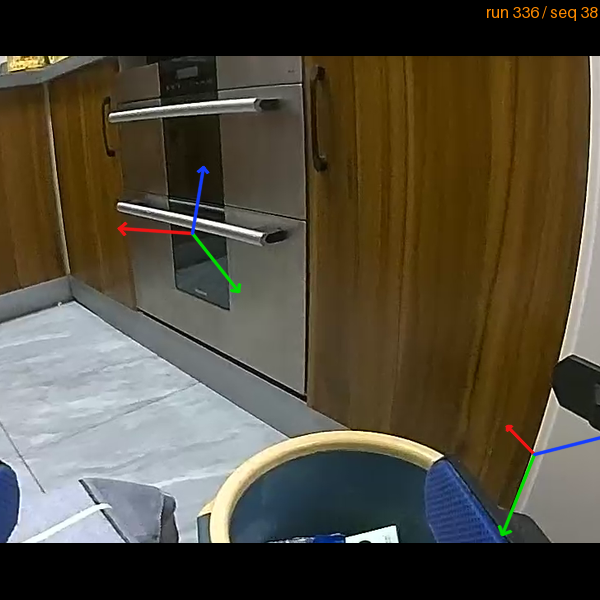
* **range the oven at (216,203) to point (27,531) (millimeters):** 670
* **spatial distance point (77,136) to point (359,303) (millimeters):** 1016
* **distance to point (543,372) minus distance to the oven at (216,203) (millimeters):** -364
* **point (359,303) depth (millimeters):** 750
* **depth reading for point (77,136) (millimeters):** 1296
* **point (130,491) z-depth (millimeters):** 549
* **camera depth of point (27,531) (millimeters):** 410
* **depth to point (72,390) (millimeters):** 1111
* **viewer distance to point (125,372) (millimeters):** 1203
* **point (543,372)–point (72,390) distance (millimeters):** 1012
